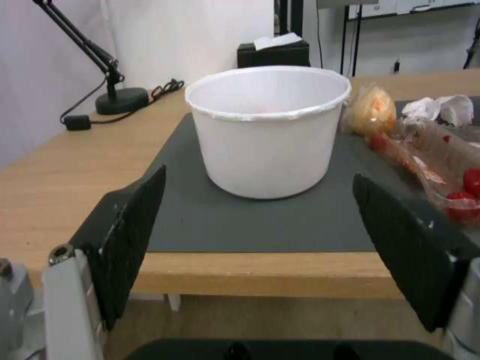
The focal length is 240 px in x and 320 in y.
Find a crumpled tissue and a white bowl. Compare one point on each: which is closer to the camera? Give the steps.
Crumpled tissue: at (440, 109), depth ≈ 43.5 cm
White bowl: at (270, 130), depth ≈ 25.4 cm
Comparison: 25.4 < 43.5
Answer: white bowl
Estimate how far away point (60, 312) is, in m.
0.060
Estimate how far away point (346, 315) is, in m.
1.054
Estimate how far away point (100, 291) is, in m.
0.077
